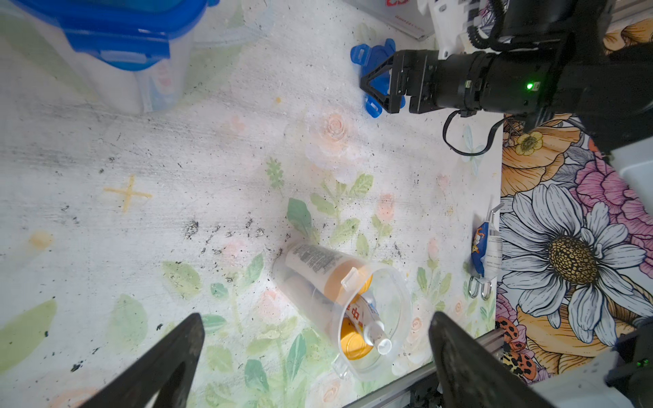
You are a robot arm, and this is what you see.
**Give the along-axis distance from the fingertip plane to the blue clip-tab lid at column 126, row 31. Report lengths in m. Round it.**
0.05

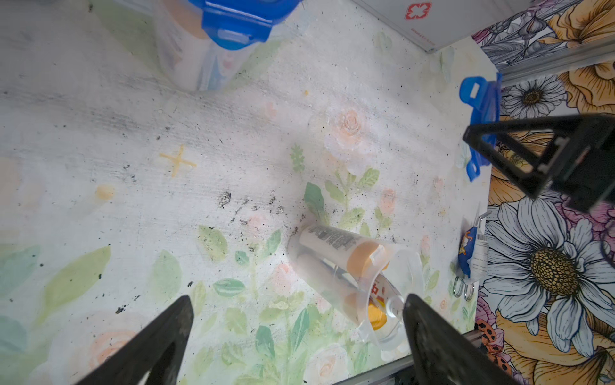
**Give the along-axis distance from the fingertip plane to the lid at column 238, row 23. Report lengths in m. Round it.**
0.07

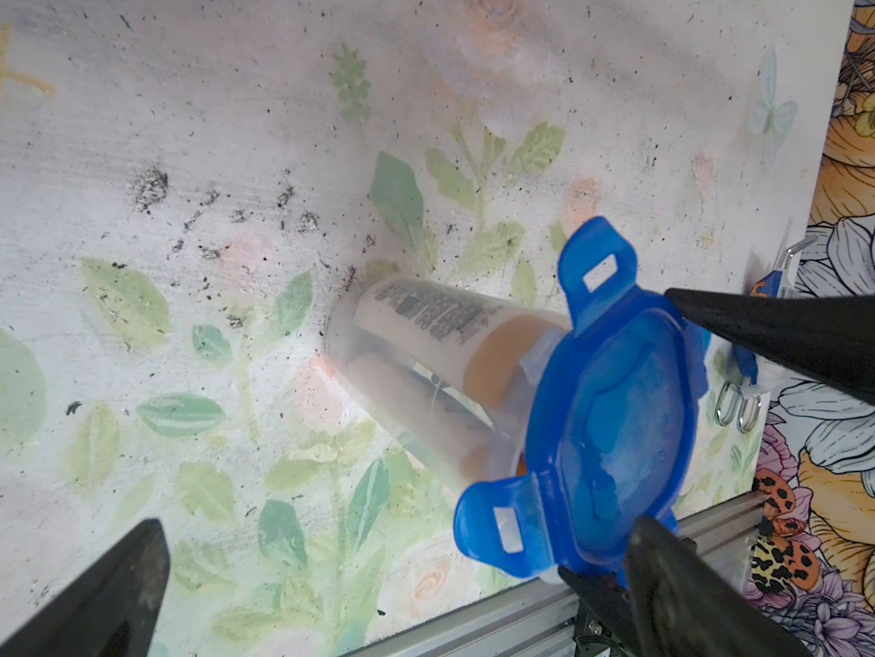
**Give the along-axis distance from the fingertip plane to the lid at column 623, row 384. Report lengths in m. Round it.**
0.06

